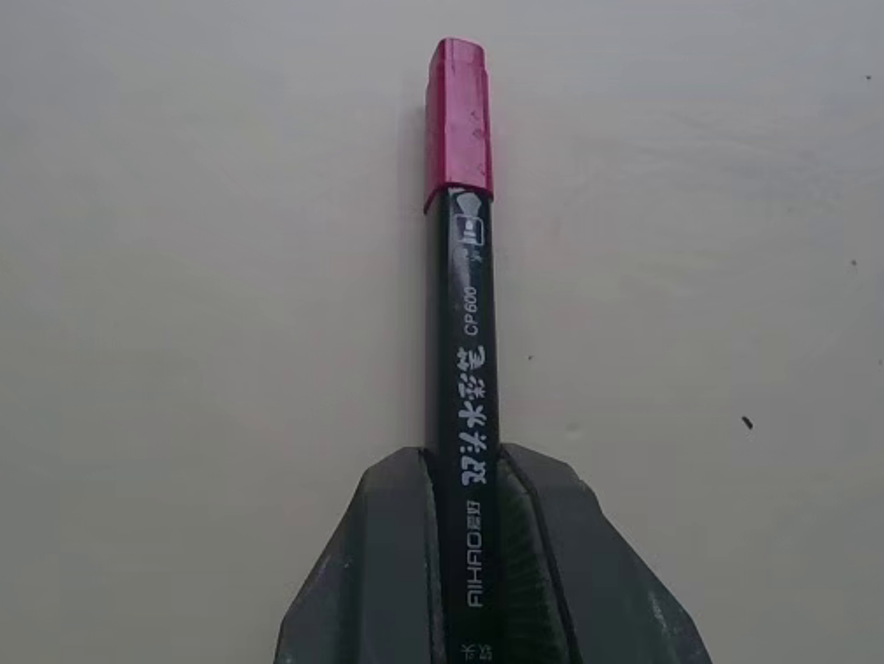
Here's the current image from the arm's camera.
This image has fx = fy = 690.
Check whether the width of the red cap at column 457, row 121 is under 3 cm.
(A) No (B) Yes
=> (B) Yes
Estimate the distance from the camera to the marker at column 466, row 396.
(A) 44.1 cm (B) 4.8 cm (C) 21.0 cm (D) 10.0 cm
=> (D) 10.0 cm
